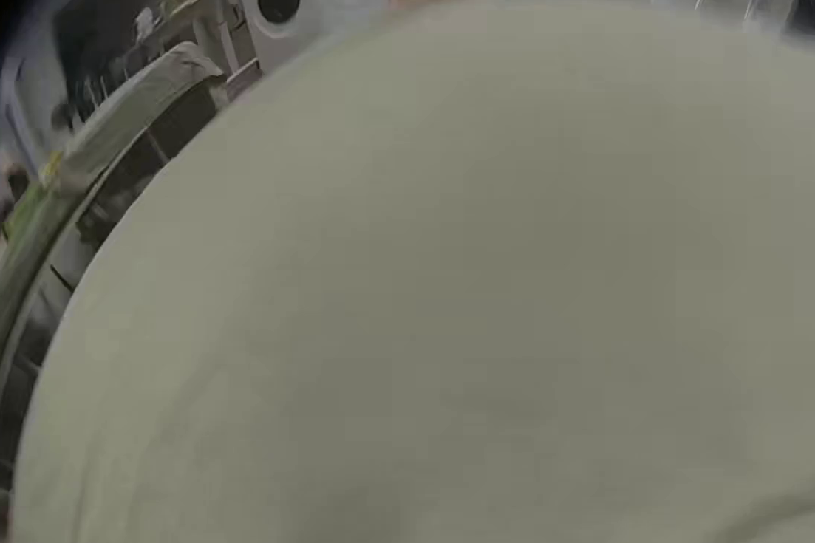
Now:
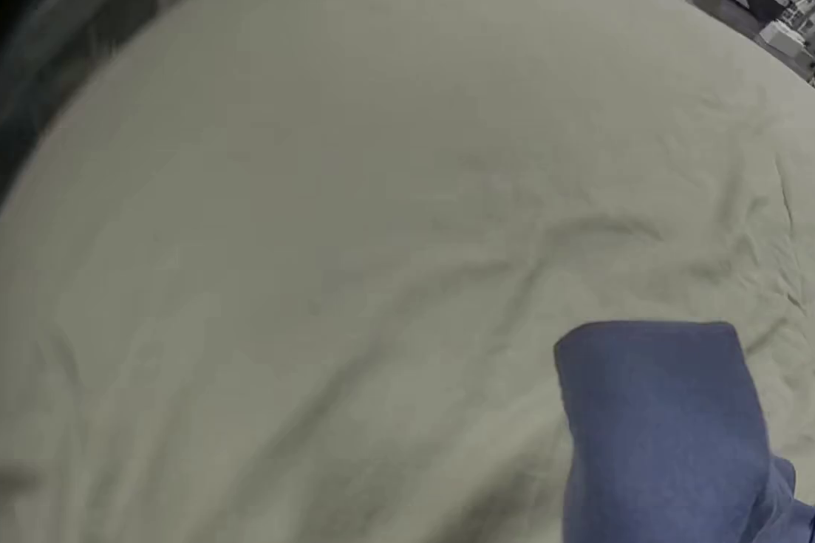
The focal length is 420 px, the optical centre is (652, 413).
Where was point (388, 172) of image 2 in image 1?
[356, 399]
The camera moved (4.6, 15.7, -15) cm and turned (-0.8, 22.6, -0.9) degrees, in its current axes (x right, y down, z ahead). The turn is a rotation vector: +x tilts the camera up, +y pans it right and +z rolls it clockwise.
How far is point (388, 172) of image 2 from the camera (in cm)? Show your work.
In image 1: (356, 399)
Lens distortion: too large to triangulate
Depth ≈ 22.0 cm
